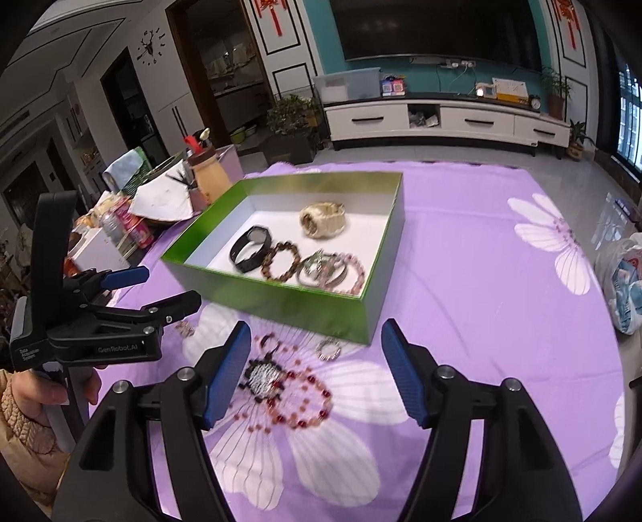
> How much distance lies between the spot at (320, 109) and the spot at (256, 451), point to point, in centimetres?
It comes to 211.4 cm.
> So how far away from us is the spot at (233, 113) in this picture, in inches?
Around 107.3 in.
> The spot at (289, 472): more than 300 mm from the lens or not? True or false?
false
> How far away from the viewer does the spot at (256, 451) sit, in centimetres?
Its depth is about 16.3 cm.
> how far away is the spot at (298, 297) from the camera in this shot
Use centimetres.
About 19.7 cm from the camera.
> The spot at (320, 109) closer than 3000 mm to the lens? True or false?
true
